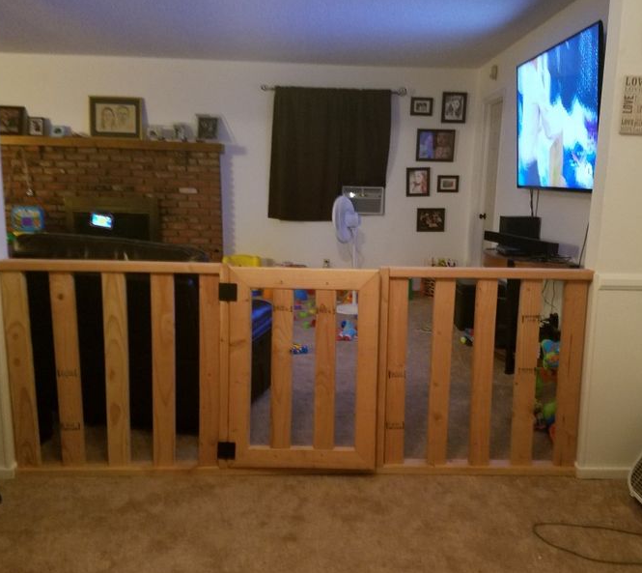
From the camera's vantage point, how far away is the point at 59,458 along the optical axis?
7.67 ft

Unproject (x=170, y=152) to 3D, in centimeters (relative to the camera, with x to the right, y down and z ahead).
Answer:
(-152, -135, 546)

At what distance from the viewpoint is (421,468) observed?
7.39 feet

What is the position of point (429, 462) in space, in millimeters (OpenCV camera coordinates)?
(444, 722, 2252)

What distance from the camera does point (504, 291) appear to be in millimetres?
3900

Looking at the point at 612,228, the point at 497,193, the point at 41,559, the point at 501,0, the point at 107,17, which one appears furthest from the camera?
the point at 497,193

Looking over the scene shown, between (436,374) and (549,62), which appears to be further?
(549,62)

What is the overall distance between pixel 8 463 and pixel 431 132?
4.90 meters

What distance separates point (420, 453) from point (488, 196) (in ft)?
12.1

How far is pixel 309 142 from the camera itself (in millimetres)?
5554

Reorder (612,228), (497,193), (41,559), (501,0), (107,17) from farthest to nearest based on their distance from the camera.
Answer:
(497,193), (107,17), (501,0), (612,228), (41,559)

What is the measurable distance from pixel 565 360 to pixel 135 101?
4.87 m

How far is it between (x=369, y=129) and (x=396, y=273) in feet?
12.5

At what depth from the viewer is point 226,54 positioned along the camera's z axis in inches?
208

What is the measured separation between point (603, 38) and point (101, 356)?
3.09m

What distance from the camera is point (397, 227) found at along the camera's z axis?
5.91 metres

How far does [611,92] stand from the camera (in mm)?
2019

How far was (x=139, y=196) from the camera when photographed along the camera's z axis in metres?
5.49

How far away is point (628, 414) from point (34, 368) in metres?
2.47

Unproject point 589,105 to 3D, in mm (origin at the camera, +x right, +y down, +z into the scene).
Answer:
(1524, -1026, 3114)

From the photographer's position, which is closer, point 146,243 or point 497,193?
point 146,243

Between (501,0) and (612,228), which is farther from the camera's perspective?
(501,0)

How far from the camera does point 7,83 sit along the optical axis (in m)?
5.45
